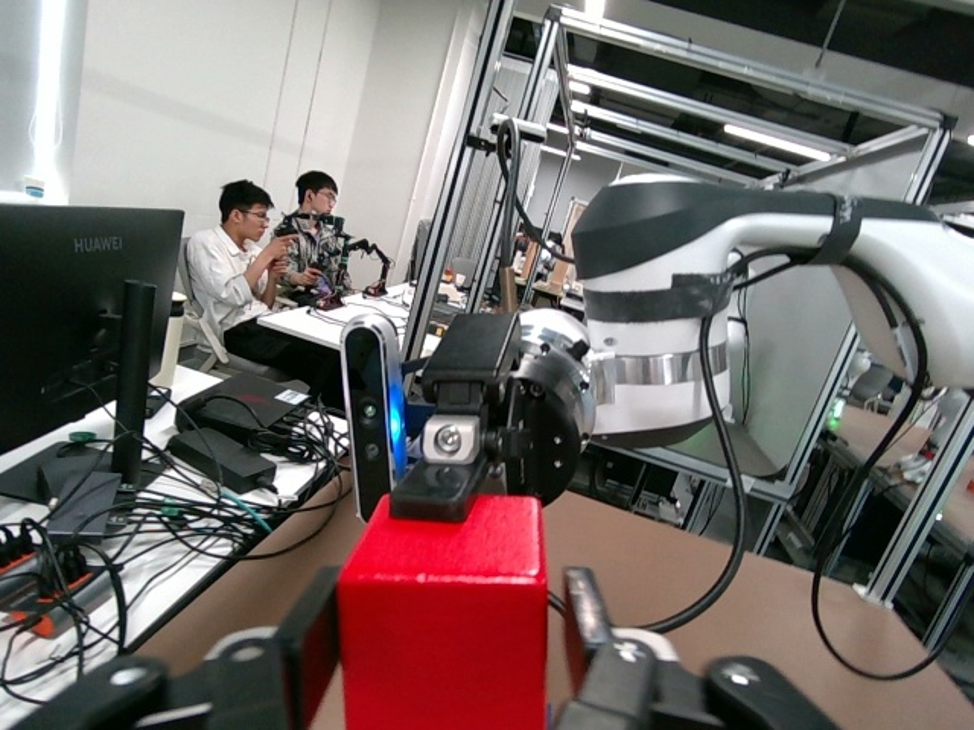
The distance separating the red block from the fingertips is 0.033 metres.
